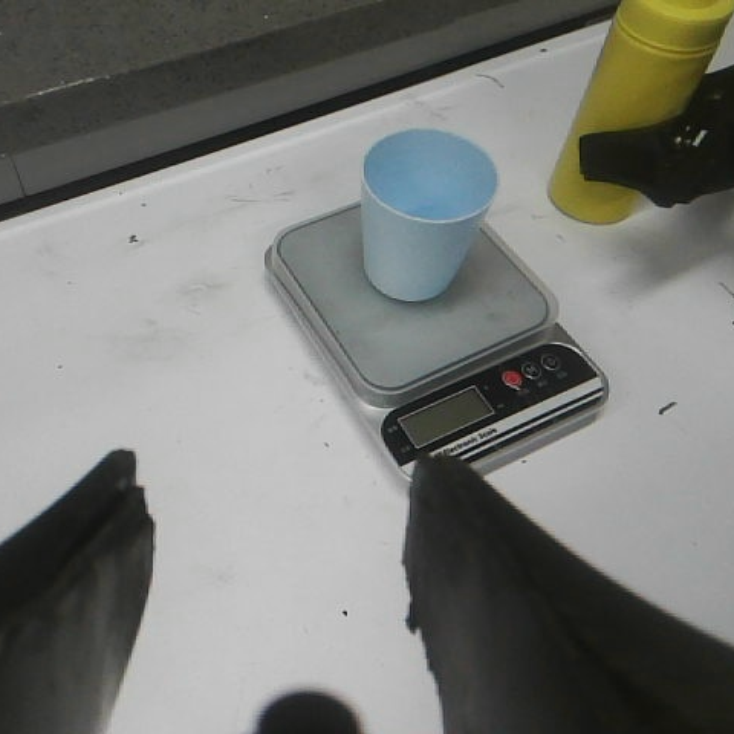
Compute the real length of the cup. Give it in meters.
About 0.099m.
